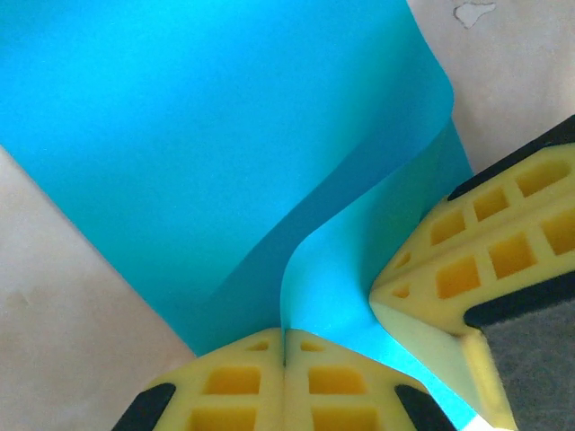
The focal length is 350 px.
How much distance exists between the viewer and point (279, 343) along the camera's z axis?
0.081 metres

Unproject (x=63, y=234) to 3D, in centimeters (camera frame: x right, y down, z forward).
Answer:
(-4.4, 0.3, 7.1)

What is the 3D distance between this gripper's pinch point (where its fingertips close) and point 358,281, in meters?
0.027

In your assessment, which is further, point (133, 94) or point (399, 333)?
point (399, 333)

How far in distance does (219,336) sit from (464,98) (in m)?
0.098

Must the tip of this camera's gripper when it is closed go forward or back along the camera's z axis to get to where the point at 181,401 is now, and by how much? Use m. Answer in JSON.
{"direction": "back", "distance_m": 0.035}

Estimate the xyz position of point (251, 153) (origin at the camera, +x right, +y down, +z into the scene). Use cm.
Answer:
(-0.7, -1.5, 8.3)

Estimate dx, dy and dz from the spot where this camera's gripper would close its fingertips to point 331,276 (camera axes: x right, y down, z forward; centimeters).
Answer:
(1.3, -1.9, 0.2)

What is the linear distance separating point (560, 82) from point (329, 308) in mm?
113

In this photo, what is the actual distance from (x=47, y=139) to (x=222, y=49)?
4.0 cm

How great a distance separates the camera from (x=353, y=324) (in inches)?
3.98

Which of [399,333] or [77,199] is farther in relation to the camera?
[399,333]

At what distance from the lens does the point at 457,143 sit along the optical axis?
4.20 inches

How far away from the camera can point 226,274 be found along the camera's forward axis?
0.085m

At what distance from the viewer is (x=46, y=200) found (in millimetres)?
69

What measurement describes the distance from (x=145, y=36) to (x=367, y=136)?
0.187 ft

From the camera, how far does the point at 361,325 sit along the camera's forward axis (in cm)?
10.2

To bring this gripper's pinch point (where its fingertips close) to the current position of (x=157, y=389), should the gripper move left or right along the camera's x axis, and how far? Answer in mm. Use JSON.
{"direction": "left", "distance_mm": 23}

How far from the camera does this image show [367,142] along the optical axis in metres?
0.094

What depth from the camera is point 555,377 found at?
2.44 inches

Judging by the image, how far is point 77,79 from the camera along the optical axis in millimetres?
67

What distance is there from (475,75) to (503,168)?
35 millimetres

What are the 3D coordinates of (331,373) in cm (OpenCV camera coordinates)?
(1.0, 3.2, 7.1)
